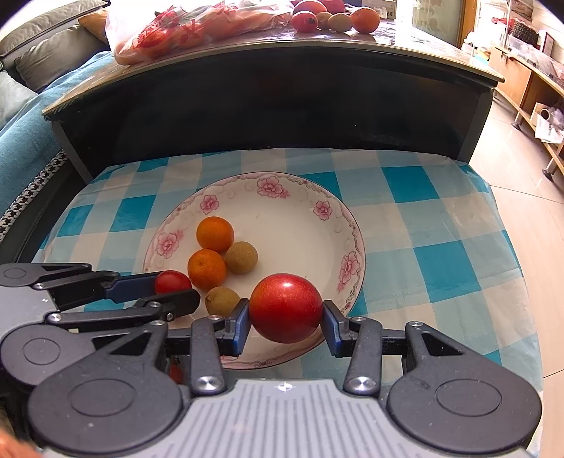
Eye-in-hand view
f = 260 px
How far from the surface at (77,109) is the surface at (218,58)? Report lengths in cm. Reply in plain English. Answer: The surface at (218,58) and the surface at (77,109) sit about 24.2 cm from each other.
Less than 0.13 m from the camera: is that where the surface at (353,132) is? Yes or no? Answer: No.
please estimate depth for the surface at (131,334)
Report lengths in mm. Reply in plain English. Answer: The camera is separated from the surface at (131,334) by 75 mm.
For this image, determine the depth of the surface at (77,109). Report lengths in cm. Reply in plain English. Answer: The range from the camera to the surface at (77,109) is 25.6 cm.
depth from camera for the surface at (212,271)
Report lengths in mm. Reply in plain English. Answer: Looking through the camera, the surface at (212,271) is about 199 mm away.
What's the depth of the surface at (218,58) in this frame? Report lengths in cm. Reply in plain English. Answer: From where the picture was taken, the surface at (218,58) is about 21.3 cm away.
